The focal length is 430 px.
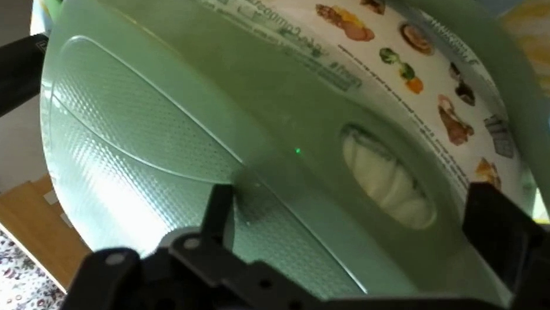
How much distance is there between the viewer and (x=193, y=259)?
0.108 meters

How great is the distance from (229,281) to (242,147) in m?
0.060

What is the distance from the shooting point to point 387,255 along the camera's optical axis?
13.7 cm

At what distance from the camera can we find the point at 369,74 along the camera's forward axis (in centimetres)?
17.4

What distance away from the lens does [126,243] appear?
0.215 metres

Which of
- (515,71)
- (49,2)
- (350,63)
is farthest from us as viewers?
(49,2)

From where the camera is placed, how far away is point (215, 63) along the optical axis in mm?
150

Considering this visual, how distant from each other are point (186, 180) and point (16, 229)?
852mm

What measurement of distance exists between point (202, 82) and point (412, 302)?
0.310 feet

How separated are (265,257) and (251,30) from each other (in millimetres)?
84

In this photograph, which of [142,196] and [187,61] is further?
[142,196]

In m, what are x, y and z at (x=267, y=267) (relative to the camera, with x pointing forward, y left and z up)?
(0.097, 0.002, -0.025)

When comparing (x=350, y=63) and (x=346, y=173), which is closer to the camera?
(x=346, y=173)

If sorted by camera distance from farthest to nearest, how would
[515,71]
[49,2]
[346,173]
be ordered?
[49,2]
[515,71]
[346,173]

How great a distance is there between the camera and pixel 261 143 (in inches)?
5.56

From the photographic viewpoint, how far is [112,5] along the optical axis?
163 millimetres

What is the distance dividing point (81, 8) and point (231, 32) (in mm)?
65

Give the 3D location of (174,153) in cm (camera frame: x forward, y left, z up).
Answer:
(16.4, 3.8, 0.1)

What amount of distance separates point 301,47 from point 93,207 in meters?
0.138

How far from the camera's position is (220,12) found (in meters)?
0.163

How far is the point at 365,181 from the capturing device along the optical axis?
0.146 m

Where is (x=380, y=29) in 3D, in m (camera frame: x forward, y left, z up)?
(0.199, -0.049, 0.058)

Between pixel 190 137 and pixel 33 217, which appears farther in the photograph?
pixel 33 217
